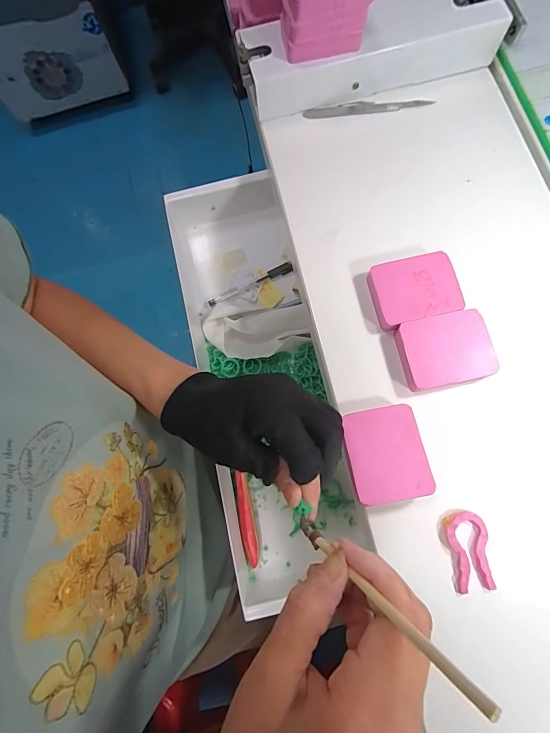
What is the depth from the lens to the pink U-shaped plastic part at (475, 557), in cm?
28.0
